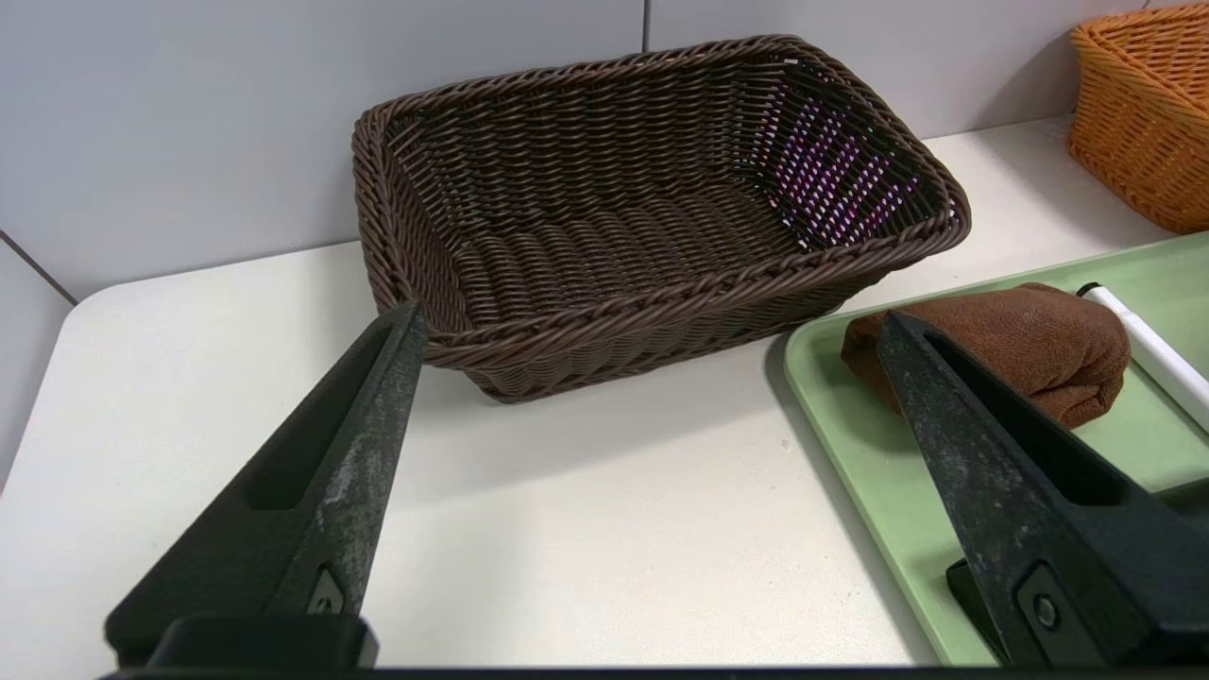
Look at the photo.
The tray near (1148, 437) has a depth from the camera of 0.33 metres.
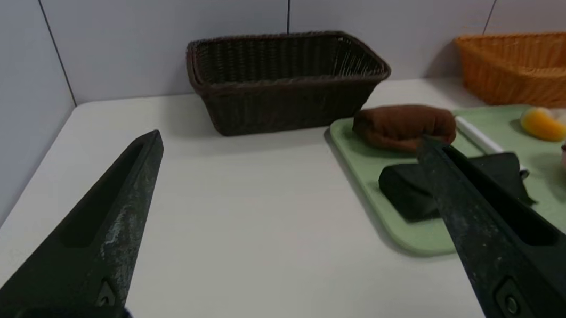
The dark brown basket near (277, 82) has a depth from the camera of 0.46 metres.
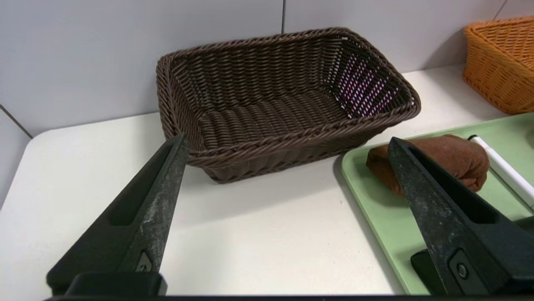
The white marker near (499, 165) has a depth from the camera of 0.36 metres.
